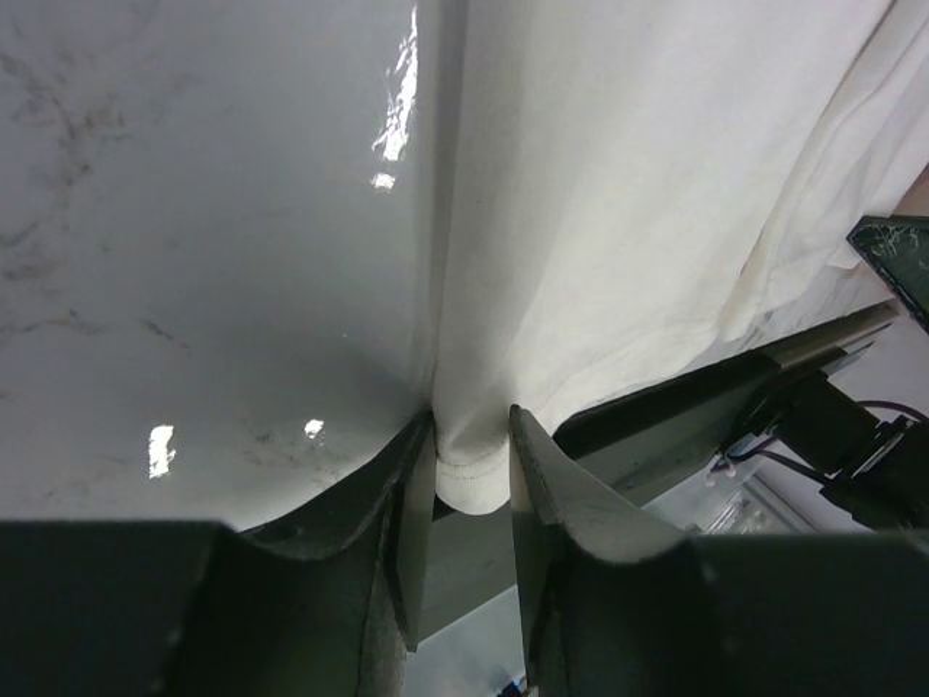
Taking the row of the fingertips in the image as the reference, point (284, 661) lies below it.
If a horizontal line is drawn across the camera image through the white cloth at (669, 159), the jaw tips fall below it.
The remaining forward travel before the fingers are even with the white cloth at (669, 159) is 4.4 centimetres.
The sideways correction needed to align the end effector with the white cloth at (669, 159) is 5.0 centimetres right.
